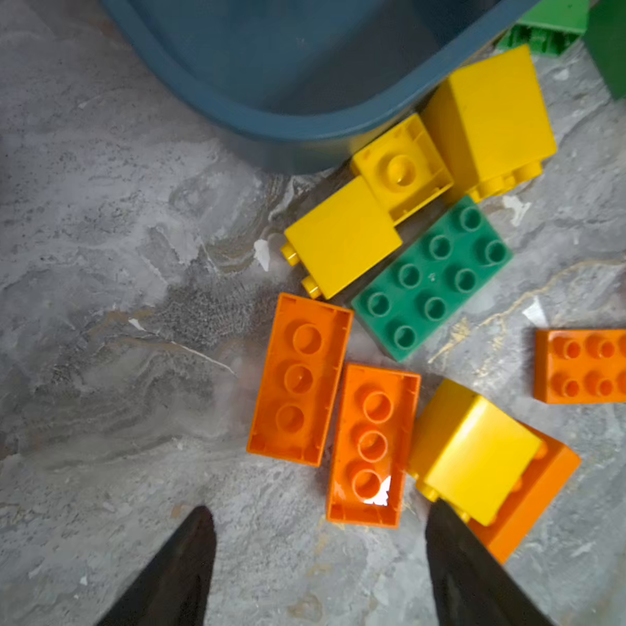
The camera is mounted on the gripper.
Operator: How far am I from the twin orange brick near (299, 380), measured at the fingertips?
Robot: approx. 6.3cm
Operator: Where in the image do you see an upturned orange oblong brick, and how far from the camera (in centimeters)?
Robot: (373, 444), 15.7cm
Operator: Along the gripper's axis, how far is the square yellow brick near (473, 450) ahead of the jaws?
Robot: approx. 3.9cm
